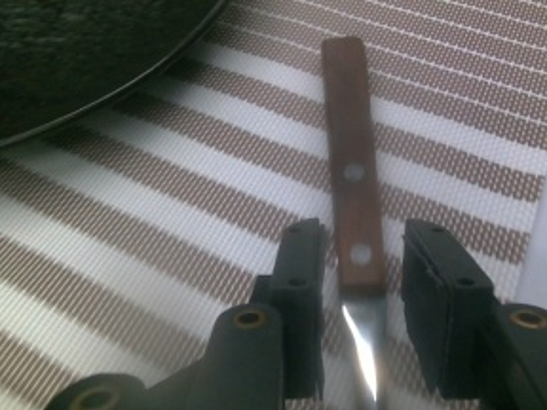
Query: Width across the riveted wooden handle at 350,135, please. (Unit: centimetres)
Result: 1.4 centimetres
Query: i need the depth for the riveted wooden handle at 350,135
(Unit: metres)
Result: That's 0.136 metres.
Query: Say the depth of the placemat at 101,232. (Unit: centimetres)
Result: The camera is 12.8 centimetres from the placemat at 101,232.
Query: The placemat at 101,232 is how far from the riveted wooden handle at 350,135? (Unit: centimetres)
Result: Roughly 8.4 centimetres in a straight line.
